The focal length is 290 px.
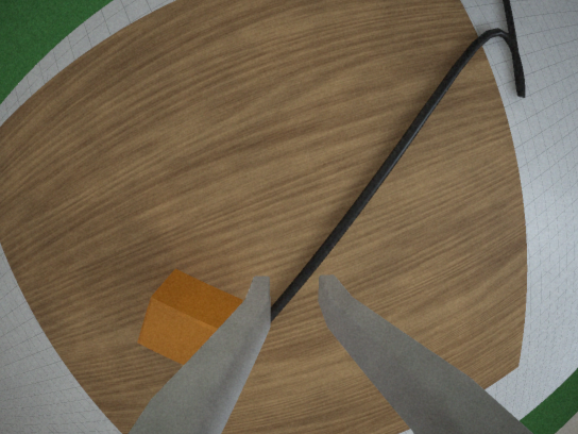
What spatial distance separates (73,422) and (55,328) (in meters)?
0.14

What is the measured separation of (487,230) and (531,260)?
0.07 m

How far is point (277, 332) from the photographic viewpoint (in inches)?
6.39

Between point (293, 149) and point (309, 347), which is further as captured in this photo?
point (309, 347)

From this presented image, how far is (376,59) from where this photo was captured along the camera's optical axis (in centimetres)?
13.5

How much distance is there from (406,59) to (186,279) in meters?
0.17

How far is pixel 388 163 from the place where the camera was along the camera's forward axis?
0.14 meters

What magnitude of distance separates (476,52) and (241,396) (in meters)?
0.28

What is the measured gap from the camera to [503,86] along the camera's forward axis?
0.464ft

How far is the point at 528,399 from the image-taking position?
0.684ft

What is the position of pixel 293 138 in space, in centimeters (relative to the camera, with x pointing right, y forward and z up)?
(0.3, 14.2, 4.0)

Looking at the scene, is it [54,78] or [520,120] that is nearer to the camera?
[54,78]

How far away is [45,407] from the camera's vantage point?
0.17 meters

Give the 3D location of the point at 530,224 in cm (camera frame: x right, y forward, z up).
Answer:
(18.2, 16.1, -0.5)

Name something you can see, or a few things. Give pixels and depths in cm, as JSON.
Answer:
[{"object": "block", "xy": [184, 316], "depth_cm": 11.6}]

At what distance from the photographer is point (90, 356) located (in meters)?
0.16

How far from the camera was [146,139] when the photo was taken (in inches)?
5.39
